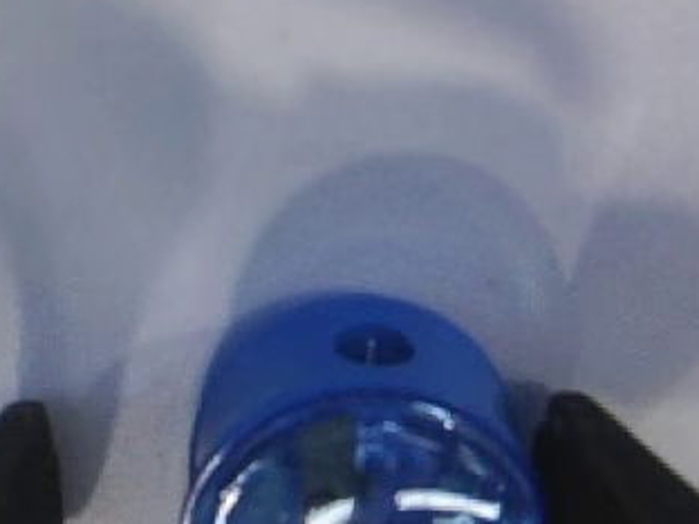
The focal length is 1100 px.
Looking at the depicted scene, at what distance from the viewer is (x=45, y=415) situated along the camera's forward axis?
0.116 metres

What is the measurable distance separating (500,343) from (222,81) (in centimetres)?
4.3

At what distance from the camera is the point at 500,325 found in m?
0.122

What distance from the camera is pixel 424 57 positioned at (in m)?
0.107

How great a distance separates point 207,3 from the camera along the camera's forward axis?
0.341 feet

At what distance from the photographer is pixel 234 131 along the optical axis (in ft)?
0.360

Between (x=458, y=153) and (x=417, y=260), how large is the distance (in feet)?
0.042

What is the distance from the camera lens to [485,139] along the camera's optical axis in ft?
0.367

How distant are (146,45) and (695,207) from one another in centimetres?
5.9

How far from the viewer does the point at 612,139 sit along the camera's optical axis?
0.113m

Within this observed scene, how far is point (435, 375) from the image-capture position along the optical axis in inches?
4.36

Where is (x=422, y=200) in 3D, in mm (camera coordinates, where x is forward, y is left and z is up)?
(115, -8, 6)

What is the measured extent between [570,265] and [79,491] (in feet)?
0.204

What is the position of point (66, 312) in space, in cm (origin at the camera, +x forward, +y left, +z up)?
(11.8, 3.1, -0.5)

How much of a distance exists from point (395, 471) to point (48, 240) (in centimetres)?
4.3

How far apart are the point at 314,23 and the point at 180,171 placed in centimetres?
2.1

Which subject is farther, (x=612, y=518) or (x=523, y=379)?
(x=523, y=379)

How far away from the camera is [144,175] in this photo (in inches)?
4.39

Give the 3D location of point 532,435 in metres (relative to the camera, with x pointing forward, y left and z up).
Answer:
(0.128, -0.021, -0.020)

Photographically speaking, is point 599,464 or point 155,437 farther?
point 155,437
